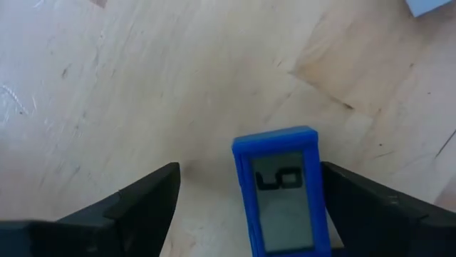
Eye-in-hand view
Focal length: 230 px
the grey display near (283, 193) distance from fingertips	0.021 metres.
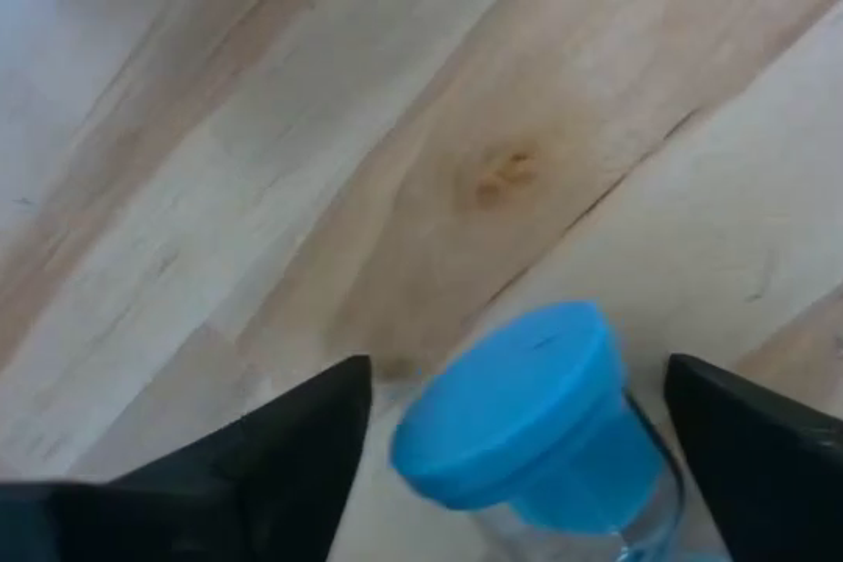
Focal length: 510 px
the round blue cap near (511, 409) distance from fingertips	0.026 metres.
